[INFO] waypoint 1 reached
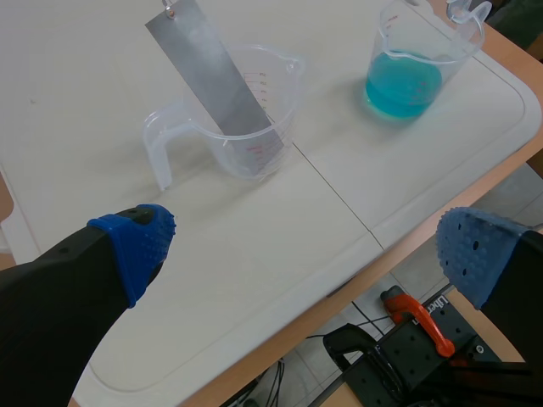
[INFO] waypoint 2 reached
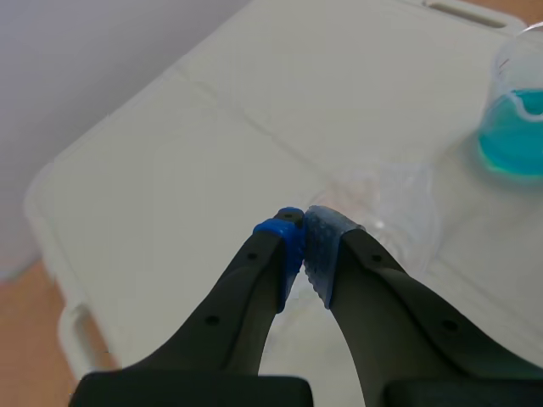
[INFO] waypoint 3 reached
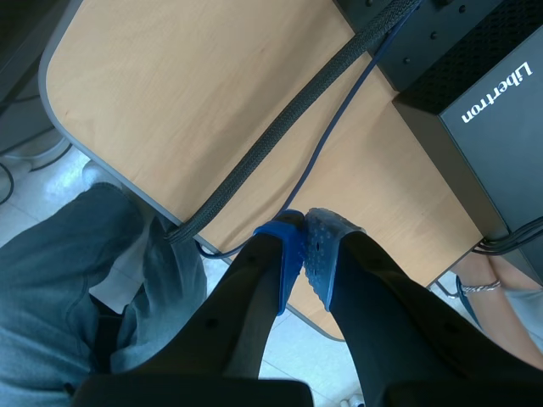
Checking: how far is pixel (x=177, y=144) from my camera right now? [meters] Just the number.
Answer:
0.304
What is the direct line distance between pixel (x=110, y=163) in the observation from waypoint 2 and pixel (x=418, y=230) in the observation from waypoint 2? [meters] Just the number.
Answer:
0.371
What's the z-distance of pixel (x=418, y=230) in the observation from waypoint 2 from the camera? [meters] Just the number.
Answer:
0.286
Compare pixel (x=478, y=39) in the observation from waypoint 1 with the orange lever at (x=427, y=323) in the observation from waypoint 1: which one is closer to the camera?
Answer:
pixel (x=478, y=39) in the observation from waypoint 1
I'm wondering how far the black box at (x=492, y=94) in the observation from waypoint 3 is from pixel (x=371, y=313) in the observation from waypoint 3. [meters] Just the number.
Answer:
0.242
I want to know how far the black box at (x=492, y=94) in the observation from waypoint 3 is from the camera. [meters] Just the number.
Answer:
0.247
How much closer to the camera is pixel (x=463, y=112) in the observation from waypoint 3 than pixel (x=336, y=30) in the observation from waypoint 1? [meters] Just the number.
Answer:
0.166
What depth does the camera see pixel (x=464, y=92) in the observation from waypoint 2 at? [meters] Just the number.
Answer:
0.341
